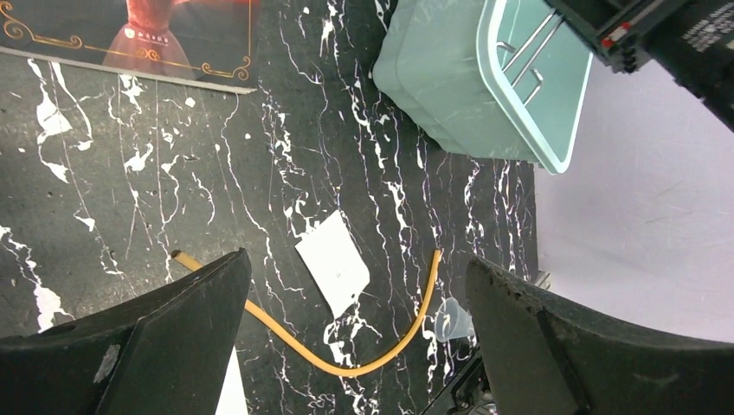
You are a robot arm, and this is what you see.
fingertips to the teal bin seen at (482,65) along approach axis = 17.3 cm
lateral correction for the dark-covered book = left 11.7 cm
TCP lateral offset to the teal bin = right 9.1 cm
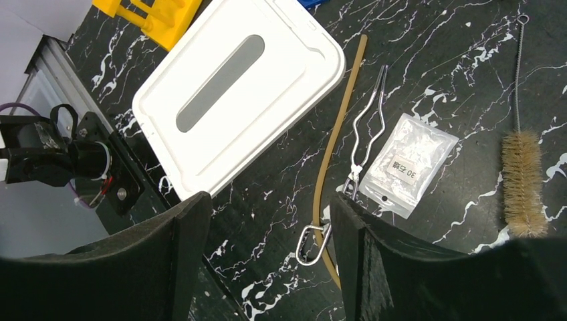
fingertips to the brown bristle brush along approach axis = 3.3 cm
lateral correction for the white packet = right 14.7 cm
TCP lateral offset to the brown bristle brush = right 21.3 cm
